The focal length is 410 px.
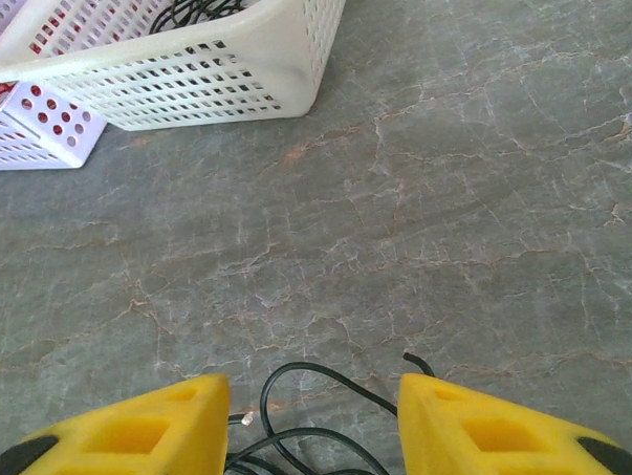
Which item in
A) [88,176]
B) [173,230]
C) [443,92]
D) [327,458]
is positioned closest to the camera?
[327,458]

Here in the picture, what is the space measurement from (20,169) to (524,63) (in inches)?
18.06

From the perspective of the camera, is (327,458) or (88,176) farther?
(88,176)

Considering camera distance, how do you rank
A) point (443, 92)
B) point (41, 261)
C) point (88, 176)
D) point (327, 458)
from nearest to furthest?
point (327, 458) → point (443, 92) → point (41, 261) → point (88, 176)

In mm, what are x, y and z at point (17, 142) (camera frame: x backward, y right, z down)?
(-350, -259, -83)

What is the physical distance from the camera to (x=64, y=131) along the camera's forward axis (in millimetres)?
356

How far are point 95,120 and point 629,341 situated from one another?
0.431 meters

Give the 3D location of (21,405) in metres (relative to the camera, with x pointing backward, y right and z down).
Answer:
(-0.272, -0.199, 0.113)

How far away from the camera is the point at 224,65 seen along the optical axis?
0.243 m

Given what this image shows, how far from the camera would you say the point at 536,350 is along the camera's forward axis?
0.597ft

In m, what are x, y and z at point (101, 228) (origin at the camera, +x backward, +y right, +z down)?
(-0.329, -0.174, -0.008)

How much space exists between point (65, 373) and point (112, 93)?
0.198 m

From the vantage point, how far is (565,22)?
10.36 inches

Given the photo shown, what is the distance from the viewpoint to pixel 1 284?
34.2 cm

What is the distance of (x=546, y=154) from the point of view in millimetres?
225

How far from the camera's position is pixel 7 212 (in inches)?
15.39

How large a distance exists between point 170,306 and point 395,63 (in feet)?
0.766

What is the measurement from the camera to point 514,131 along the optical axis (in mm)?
239

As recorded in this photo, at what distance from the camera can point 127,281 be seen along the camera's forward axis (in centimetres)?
29.1

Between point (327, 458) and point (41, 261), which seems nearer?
point (327, 458)

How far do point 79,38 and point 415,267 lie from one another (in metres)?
0.344

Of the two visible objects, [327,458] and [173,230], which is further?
[173,230]

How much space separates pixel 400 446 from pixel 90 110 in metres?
0.332
